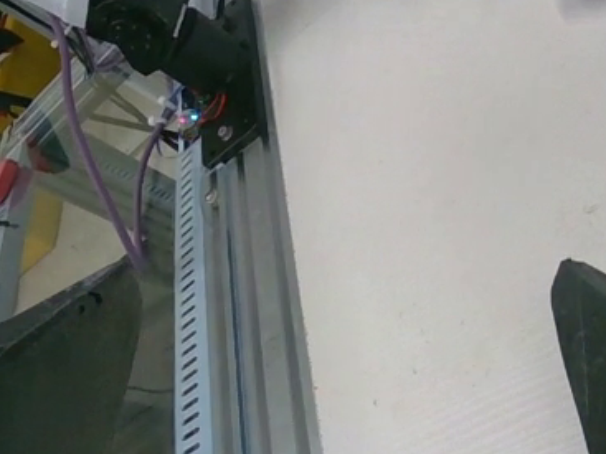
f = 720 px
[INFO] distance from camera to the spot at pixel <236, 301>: 52.3 centimetres
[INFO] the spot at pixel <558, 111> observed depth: 38.2 centimetres
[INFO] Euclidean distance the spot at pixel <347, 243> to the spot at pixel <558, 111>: 15.6 centimetres
